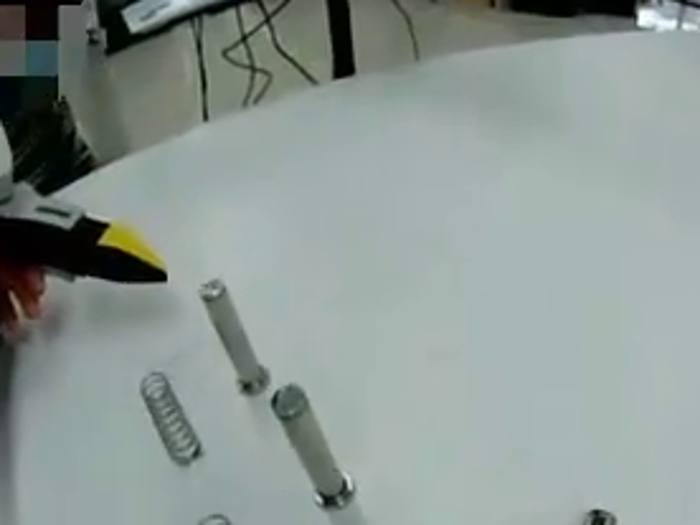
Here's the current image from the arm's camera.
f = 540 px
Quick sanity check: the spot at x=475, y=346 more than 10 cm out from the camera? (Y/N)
Y.
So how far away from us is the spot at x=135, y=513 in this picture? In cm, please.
21.0 cm.
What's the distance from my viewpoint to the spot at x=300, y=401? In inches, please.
6.4 in.
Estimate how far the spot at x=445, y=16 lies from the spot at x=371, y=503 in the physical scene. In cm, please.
453.1 cm.
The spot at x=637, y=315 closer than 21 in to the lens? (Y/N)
Y.
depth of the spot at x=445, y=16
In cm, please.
412.5 cm.
